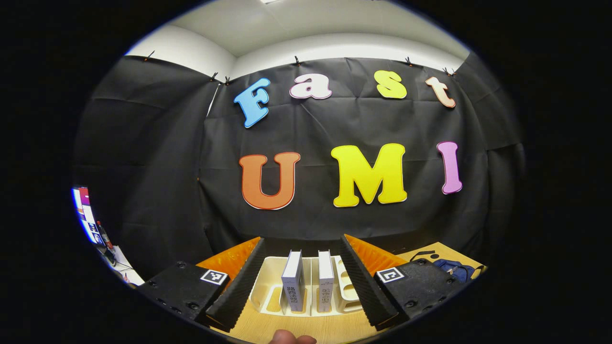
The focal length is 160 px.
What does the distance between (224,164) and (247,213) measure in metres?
0.277

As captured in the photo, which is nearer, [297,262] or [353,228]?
[297,262]

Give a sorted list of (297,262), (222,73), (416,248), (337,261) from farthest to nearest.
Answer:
(222,73) → (416,248) → (337,261) → (297,262)

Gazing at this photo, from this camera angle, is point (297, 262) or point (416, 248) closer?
point (297, 262)

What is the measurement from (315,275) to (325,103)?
76.9 cm

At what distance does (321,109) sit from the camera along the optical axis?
599mm

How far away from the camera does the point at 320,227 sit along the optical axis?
22.89 inches

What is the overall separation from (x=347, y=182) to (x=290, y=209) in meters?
0.261

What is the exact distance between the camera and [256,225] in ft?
2.029

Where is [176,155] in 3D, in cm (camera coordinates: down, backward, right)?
(-9.5, -51.4, -60.9)

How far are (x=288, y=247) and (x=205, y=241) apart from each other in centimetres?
47.1

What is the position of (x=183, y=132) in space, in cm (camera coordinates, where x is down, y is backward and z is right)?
(-23.3, -53.8, -59.8)

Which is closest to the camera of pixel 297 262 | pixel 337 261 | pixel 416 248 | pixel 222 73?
pixel 297 262

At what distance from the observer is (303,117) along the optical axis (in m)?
0.613

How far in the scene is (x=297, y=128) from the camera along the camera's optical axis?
0.612 m

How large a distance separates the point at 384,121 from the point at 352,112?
14.6 cm

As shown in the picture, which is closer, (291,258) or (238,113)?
(291,258)

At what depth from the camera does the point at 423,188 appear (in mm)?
513

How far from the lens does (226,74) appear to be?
683 mm

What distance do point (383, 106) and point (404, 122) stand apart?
12.5 cm

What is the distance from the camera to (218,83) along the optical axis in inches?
26.16

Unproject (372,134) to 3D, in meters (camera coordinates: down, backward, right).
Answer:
(-0.183, -0.560, 0.277)

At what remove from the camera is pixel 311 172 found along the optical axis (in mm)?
599
